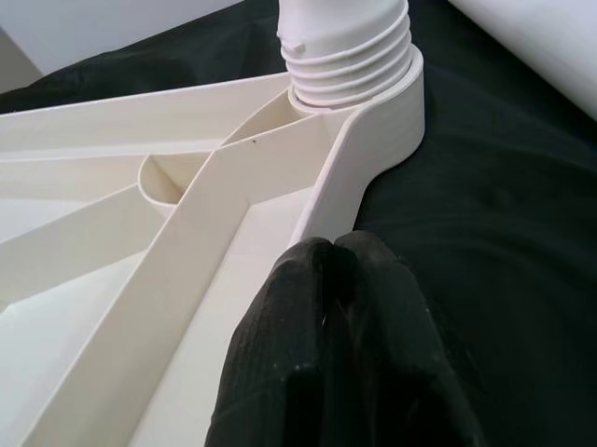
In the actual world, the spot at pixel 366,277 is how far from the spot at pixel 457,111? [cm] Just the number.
15.4

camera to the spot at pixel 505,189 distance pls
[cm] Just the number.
14.9

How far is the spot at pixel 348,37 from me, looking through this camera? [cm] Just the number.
13.4

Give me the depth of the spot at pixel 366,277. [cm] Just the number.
7.0

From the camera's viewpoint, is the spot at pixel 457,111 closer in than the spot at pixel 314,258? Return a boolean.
false

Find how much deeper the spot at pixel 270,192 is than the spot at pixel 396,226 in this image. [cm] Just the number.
2.9

